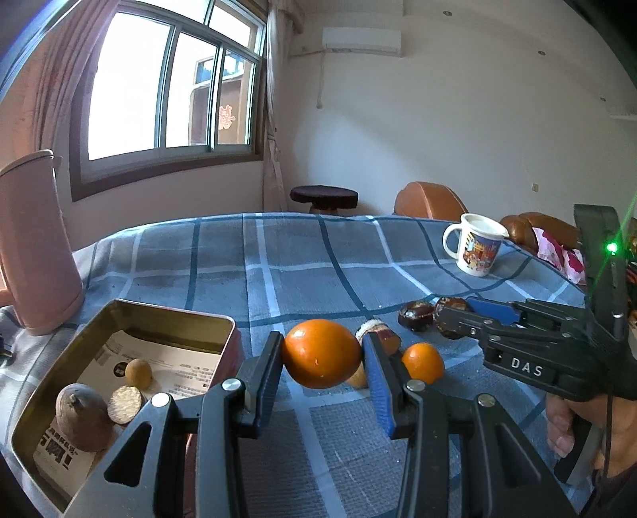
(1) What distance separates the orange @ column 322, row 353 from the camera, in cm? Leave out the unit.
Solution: 10
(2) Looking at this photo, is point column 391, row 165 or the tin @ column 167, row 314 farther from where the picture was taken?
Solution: point column 391, row 165
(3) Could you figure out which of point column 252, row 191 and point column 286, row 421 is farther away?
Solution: point column 252, row 191
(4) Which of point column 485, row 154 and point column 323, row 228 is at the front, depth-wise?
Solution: point column 323, row 228
